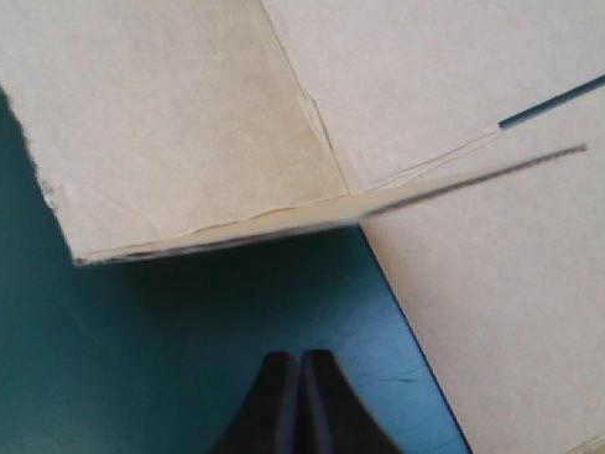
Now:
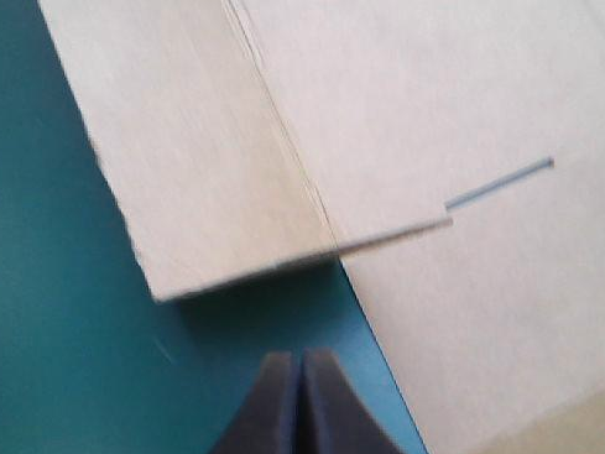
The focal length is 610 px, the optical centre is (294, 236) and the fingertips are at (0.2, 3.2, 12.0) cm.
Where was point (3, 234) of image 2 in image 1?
out of view
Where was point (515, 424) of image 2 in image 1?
out of view
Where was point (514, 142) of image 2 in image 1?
[596, 31]
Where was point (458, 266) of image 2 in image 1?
[520, 205]
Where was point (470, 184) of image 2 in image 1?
[535, 92]
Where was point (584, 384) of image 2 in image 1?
out of view
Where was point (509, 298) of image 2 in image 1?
[594, 248]
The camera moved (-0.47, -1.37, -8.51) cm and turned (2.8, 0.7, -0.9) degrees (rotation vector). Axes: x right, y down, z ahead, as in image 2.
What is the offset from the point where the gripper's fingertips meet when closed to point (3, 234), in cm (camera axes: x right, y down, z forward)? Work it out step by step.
Match in image 1: out of view, so can't triangulate
Estimated depth ≈ 31.1 cm
Right of the camera = (x − centre x) × depth ÷ focal length = (3 − 294) × 31.1 ÷ 610 = -14.8 cm
Down from the camera = (y − centre y) × depth ÷ focal length = (234 − 236) × 31.1 ÷ 610 = -0.1 cm
From the fingertips = (right, down, depth) − fingertips = (-14.8, -0.1, 31.1) − (0.2, 3.2, 12.0) = (-15.0, -3.3, 19.1) cm
Between the fingers? no
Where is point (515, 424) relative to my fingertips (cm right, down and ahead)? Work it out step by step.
Match in image 1: out of view, so can't triangulate
Estimated depth ≈ 27.4 cm
Right of the camera = (x − centre x) × depth ÷ focal length = (515 − 294) × 27.4 ÷ 610 = 9.9 cm
Down from the camera = (y − centre y) × depth ÷ focal length = (424 − 236) × 27.4 ÷ 610 = 8.4 cm
From the fingertips = (right, down, depth) − fingertips = (9.9, 8.4, 27.4) − (0.2, 3.2, 12.0) = (9.7, 5.2, 15.4) cm
Between the fingers? no
